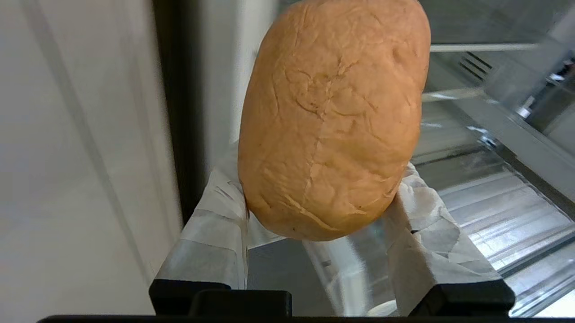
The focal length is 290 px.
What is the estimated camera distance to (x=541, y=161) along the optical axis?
0.471 m

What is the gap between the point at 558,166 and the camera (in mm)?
457

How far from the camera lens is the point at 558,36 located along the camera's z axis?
410 mm

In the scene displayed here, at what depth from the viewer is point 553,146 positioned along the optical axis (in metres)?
0.454

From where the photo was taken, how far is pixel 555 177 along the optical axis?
1.519 ft

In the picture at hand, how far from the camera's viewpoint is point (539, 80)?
1.445 feet
